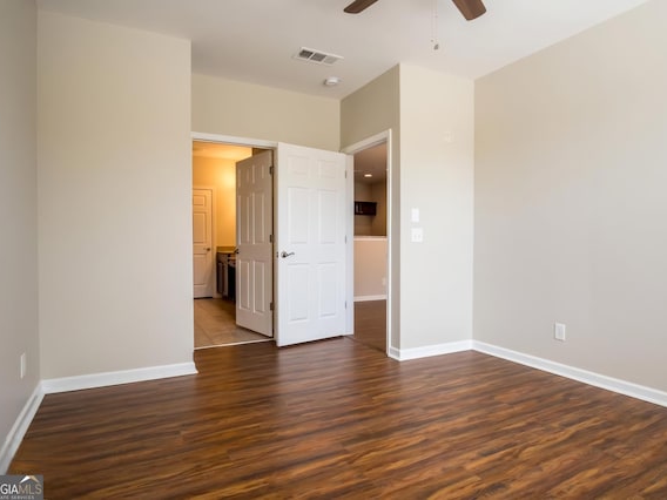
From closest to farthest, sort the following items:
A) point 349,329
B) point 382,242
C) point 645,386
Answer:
point 645,386, point 349,329, point 382,242

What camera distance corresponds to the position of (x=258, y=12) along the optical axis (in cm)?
288

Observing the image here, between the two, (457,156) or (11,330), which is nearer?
(11,330)

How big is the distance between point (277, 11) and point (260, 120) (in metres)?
1.46

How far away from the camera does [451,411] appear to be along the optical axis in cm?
254

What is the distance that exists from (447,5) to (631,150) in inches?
63.5

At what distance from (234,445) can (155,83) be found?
2.68m

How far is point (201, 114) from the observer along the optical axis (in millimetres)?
3950

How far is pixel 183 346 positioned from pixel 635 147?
3.65 m

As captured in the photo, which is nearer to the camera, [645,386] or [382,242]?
[645,386]

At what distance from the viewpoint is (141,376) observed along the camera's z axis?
314cm

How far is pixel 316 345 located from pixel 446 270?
1.54m

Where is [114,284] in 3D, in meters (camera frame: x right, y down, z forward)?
(-1.63, 0.26, 3.07)

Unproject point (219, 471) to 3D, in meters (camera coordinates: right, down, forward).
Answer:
(-0.53, 1.03, 1.90)

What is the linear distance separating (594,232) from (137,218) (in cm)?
345

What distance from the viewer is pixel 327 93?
443cm

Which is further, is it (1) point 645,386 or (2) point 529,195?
(2) point 529,195

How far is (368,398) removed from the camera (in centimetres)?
277

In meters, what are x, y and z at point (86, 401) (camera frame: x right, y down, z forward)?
(-1.64, 1.01, 2.74)

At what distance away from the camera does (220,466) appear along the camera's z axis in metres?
1.94

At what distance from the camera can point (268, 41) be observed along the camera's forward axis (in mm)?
3291

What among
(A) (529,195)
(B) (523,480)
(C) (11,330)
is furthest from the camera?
(A) (529,195)

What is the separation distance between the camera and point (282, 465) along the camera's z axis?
1.94m
